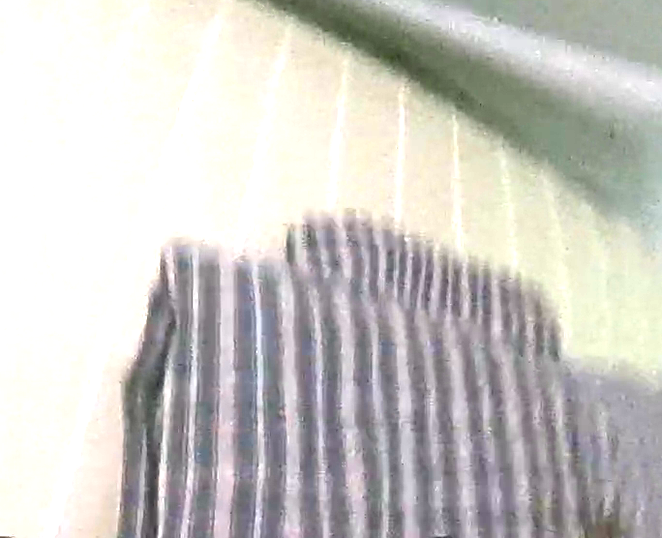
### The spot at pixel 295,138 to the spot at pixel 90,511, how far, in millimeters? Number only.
210

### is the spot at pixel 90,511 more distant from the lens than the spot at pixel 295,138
Nope.

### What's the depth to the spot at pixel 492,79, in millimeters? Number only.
397

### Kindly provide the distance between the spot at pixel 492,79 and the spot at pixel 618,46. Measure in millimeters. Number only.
76

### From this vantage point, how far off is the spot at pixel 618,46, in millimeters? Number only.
362

